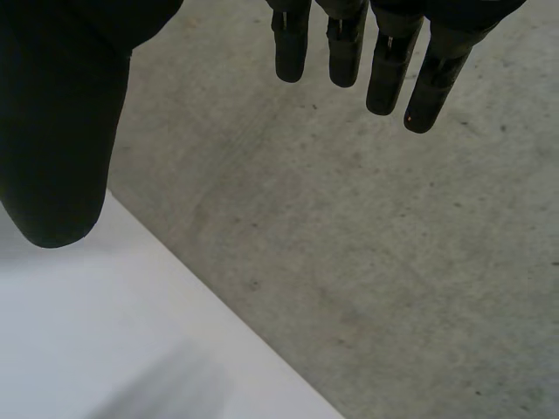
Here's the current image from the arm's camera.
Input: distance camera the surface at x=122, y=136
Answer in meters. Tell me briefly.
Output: Roughly 0.769 m from the viewpoint.
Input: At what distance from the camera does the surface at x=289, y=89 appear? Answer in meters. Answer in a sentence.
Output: Its depth is about 0.682 m.
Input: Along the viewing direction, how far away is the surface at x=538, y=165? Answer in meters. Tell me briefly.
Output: 0.581 m.
